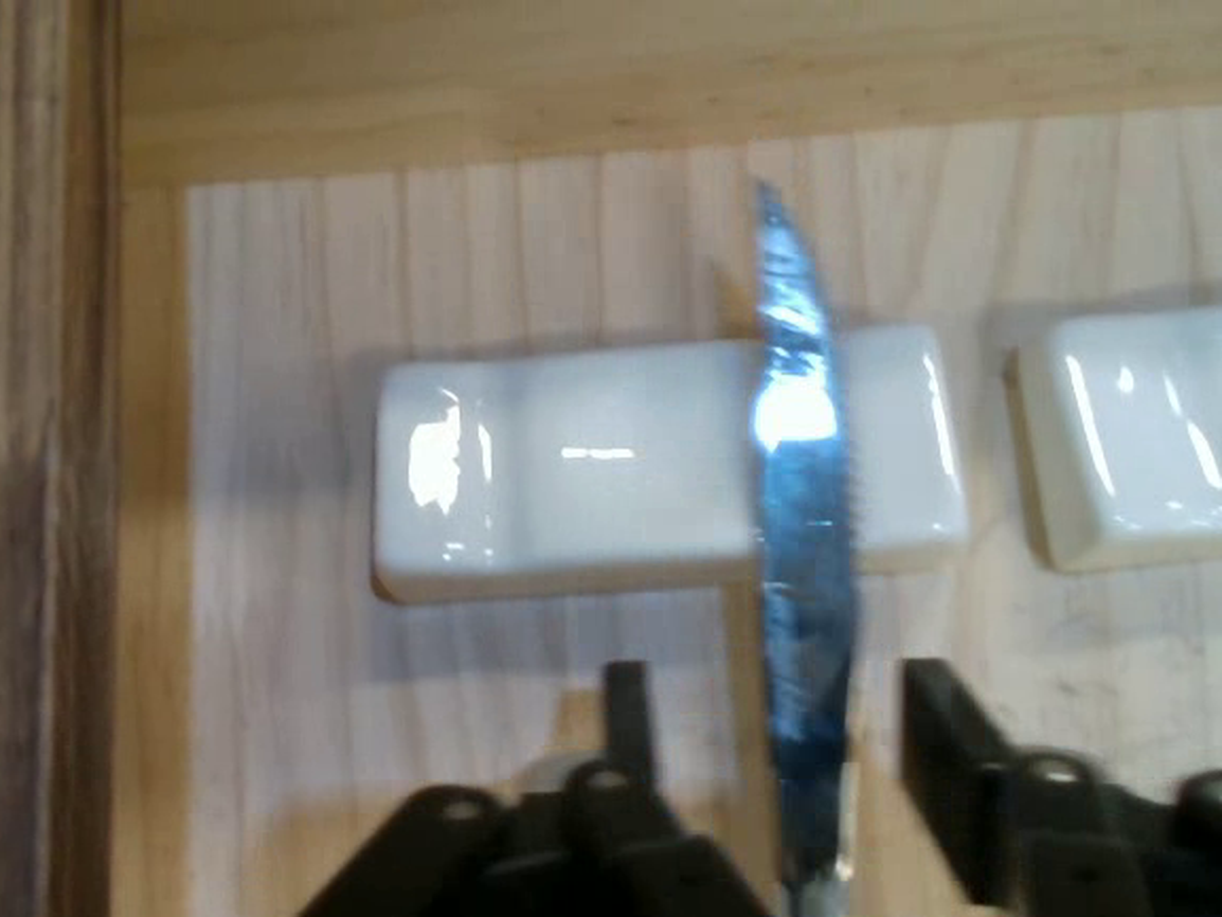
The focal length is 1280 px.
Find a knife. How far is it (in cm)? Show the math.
Position in the image: (810, 604)
Endpoints: (760, 558), (851, 554)
Size in the image = √((851 − 760)² + (558 − 554)²) = 91 px
Real size ≈ 1.6 cm
Distance = focal length × real size ÷ size in the image = 1280 × 1.6 ÷ 91 = 22.5 cm
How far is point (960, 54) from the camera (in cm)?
23.7
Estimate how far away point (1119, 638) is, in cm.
23.6
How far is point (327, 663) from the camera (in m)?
0.246
